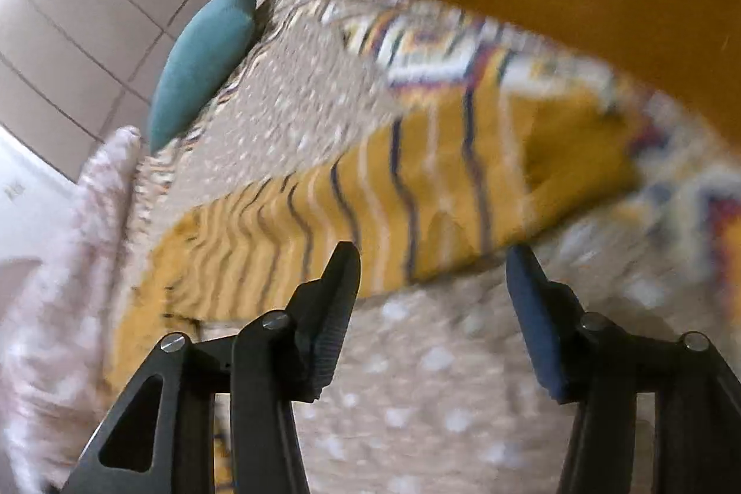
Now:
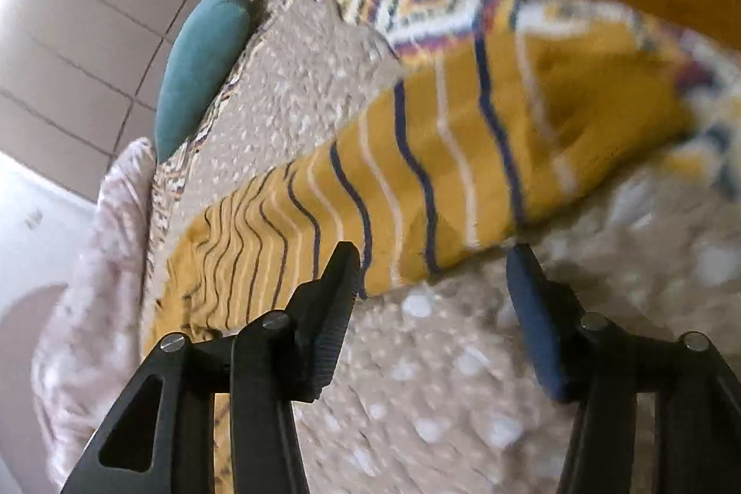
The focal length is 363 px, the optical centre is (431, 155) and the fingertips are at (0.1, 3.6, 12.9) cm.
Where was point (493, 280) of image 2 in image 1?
[461, 293]
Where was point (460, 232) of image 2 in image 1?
[437, 252]
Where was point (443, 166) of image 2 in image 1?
[428, 196]
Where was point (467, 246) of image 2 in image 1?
[441, 263]
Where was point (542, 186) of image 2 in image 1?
[508, 221]
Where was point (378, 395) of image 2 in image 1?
[354, 386]
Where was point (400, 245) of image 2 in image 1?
[385, 258]
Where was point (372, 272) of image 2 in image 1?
[363, 278]
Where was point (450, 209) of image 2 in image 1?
[431, 232]
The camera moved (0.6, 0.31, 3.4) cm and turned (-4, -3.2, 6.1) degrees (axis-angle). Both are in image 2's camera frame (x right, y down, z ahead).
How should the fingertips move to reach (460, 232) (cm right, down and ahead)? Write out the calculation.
Match in image 1: (437, 252)
Lens distortion: small
Corrected for the turn = (437, 252) rotated by (4, 3.2, -6.1) degrees = (466, 223)
Parallax in y = 223 - 232 = -9 px, too small to triangulate
Estimated depth ≈ 15.3 cm
Right of the camera = (x - centre x) * depth / focal length = (460 - 431) * 15.3 / 363 = 1.2 cm
Down from the camera = (y - centre y) * depth / focal length = (232 - 155) * 15.3 / 363 = 3.2 cm
From the fingertips = (right, down, depth) - fingertips = (1.2, 3.2, 15.3) - (0.1, 3.6, 12.9) = (1.1, -0.4, 2.4) cm
Would the fingertips close on that exact spot? no
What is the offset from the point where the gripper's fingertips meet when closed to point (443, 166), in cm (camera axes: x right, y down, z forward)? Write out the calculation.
Match in image 1: (428, 196)
Lens distortion: small
Corrected for the turn = (428, 196) rotated by (4, 3.2, -6.1) degrees = (451, 170)
Parallax in x = 451 - 443 = 8 px, too small to triangulate
Estimated depth ≈ 16.5 cm
Right of the camera = (x - centre x) * depth / focal length = (443 - 431) * 16.5 / 363 = 0.5 cm
Down from the camera = (y - centre y) * depth / focal length = (166 - 155) * 16.5 / 363 = 0.5 cm
From the fingertips = (right, down, depth) - fingertips = (0.5, 0.5, 16.5) - (0.1, 3.6, 12.9) = (0.4, -3.1, 3.6) cm
Would the fingertips close on that exact spot? no
